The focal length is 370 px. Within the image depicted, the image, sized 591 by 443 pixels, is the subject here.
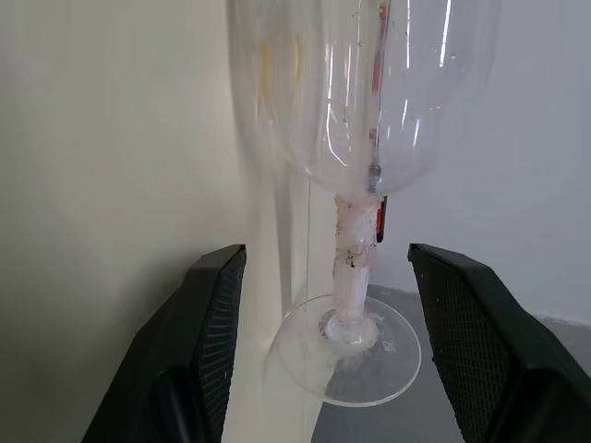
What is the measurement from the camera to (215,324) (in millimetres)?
72

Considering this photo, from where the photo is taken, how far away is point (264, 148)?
12.6 centimetres

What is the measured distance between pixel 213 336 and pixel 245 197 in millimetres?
57

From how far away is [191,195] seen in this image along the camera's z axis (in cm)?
8.8

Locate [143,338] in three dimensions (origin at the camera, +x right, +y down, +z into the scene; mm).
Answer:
(-28, 21, 67)

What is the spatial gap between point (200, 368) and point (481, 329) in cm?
5.2

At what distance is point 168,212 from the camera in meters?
0.080

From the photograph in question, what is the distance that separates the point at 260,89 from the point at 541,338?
9.8 cm

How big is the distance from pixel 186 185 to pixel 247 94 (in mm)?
39

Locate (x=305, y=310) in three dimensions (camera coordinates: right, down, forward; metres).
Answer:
(0.006, 0.040, 0.167)

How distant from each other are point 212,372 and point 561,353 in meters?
0.061

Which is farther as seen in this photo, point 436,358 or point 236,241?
point 236,241

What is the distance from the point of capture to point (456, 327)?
0.075 meters

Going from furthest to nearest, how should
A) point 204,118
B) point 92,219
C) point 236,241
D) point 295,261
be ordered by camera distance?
point 295,261 > point 236,241 > point 204,118 > point 92,219

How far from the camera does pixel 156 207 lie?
7.7 centimetres

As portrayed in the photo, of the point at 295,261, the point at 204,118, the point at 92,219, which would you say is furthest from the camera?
the point at 295,261

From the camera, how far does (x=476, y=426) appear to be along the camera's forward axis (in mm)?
68

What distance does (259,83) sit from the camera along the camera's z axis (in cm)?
11.4

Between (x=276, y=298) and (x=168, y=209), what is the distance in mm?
95

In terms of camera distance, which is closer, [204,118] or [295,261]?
[204,118]

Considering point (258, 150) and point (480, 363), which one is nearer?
point (480, 363)

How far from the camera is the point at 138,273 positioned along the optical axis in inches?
2.92

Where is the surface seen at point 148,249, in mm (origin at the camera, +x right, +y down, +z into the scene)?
(-30, 5, 76)
